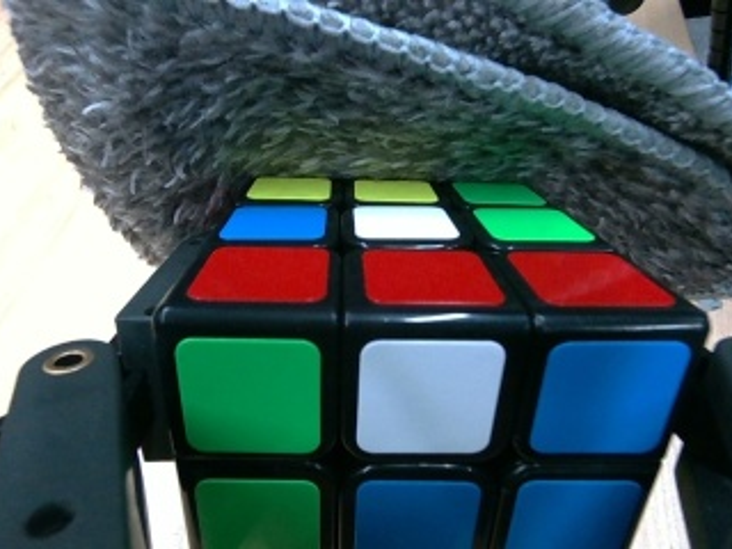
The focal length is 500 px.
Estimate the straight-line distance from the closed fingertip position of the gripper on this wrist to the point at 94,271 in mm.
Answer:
195

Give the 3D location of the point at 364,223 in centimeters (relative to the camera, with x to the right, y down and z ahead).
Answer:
(0.0, -0.9, 8.4)

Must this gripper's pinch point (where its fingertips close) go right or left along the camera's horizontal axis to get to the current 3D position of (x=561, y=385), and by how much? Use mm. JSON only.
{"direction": "right", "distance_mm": 18}

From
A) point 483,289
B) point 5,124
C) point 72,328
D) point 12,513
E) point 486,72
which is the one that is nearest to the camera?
point 12,513

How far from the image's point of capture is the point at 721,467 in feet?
0.218

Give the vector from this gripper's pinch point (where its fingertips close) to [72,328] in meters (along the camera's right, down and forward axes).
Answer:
(-0.144, 0.023, 0.115)

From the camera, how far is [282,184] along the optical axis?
9.6 centimetres

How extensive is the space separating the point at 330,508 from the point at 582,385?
0.131ft

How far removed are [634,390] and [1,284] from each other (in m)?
0.285

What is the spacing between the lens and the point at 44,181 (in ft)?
0.942

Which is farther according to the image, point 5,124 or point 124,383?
point 5,124

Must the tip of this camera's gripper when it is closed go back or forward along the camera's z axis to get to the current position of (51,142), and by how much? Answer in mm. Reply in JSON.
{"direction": "forward", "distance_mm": 196}

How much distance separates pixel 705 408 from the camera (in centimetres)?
6.9

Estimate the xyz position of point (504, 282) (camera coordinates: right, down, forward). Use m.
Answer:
(0.019, 0.001, 0.068)

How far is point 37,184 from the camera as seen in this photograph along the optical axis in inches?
11.30

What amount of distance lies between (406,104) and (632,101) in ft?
0.145

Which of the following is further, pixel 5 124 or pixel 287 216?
pixel 5 124

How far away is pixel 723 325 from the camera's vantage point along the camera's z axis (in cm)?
19.5

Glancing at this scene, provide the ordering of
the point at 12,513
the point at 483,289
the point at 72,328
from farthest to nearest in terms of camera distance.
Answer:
the point at 72,328 > the point at 483,289 > the point at 12,513

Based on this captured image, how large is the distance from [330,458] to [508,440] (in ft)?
0.082

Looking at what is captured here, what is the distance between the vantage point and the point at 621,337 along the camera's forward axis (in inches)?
2.47

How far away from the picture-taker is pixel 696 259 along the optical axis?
116mm

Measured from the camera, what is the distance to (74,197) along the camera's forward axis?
27.7cm

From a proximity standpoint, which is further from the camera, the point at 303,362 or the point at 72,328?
the point at 72,328

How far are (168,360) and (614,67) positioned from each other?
9.2cm

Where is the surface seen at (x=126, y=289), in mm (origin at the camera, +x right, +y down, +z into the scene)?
(-115, 7, 235)

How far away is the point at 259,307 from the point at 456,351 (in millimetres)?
25
